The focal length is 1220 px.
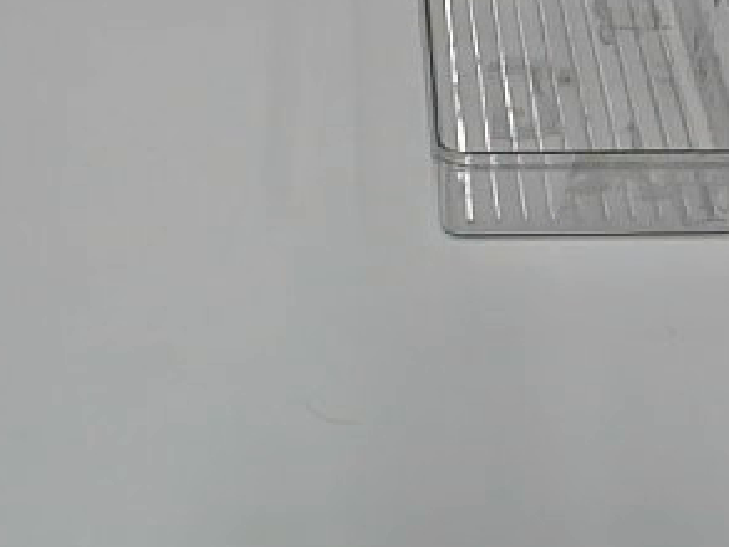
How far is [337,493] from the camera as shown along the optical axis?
398 millimetres

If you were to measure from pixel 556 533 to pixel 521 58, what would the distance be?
0.769 ft

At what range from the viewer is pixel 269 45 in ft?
1.776

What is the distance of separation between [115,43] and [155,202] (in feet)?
0.321

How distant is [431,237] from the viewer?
18.52 inches

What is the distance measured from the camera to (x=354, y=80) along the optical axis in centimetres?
52.8

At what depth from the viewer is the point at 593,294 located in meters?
0.453

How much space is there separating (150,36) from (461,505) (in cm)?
26.5

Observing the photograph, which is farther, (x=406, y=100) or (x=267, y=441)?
(x=406, y=100)

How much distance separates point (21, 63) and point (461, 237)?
206 mm

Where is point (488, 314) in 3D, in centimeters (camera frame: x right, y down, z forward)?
(4.6, 1.5, 44.7)

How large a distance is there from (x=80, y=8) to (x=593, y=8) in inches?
9.14

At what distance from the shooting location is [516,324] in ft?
1.457

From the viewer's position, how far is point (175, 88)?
0.522m

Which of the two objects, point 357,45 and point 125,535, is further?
point 357,45

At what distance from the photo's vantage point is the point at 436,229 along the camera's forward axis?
473mm

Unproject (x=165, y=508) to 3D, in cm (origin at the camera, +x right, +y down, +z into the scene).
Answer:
(-6.3, 7.4, 39.5)

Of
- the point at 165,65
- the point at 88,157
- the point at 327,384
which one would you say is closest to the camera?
the point at 327,384

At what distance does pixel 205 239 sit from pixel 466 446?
13.2 cm

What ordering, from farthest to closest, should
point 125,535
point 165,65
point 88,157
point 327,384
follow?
point 165,65
point 88,157
point 327,384
point 125,535

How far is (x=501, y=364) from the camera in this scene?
0.432 metres

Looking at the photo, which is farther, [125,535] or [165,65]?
[165,65]

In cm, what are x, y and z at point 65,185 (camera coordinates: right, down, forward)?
(-11.5, -3.4, 48.6)
